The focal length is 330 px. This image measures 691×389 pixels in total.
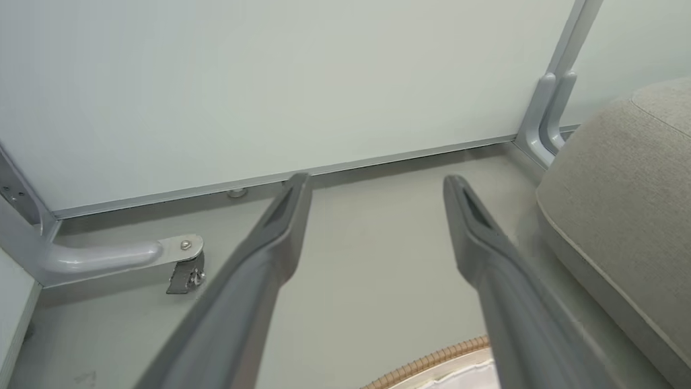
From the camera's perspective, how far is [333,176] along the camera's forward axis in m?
0.756

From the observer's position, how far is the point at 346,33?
1.568ft

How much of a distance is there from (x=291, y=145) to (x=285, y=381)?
0.364 metres

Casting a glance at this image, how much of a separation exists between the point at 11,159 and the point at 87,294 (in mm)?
225

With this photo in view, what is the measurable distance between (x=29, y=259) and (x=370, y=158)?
0.533 m

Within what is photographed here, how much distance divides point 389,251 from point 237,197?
329mm

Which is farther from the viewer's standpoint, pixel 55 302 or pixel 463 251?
pixel 55 302

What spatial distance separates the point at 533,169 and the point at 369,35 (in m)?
0.560

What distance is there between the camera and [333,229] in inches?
25.43

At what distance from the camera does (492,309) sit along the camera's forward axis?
0.073m

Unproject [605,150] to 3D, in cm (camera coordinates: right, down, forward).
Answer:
(35.5, -5.9, 41.3)

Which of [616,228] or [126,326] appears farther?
[126,326]

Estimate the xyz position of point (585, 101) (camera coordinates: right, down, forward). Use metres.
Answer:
(0.608, -0.234, 0.763)

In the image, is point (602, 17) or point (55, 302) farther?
point (602, 17)

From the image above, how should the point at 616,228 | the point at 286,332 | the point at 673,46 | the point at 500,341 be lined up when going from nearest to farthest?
the point at 500,341, the point at 616,228, the point at 286,332, the point at 673,46

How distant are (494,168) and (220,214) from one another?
0.635m

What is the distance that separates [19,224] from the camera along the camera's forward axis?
40.7 cm

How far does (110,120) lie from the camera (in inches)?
18.56

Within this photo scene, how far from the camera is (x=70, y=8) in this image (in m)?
0.366

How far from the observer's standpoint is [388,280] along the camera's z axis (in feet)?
1.870

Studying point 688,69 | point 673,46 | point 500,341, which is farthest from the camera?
point 688,69

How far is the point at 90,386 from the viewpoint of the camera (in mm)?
453

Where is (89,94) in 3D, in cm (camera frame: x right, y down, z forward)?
(-33.8, -13.2, 43.8)
